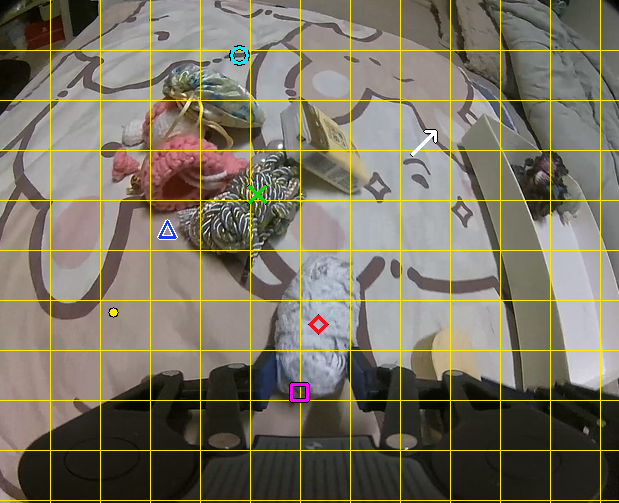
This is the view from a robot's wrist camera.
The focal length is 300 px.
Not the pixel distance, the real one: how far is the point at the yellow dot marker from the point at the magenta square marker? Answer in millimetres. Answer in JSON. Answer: {"value_mm": 119}
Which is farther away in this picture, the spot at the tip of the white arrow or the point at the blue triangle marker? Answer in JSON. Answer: {"value": "spot at the tip of the white arrow"}
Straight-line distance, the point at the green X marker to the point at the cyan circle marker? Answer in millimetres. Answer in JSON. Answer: {"value_mm": 253}
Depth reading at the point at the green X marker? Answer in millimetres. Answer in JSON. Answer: {"value_mm": 179}
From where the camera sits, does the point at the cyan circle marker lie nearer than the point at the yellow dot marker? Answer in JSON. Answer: {"value": false}
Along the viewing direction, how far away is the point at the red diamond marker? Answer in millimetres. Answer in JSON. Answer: {"value_mm": 138}
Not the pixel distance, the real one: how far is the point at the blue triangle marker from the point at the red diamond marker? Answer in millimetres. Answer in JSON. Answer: {"value_mm": 120}
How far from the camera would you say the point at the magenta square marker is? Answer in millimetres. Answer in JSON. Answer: {"value_mm": 131}
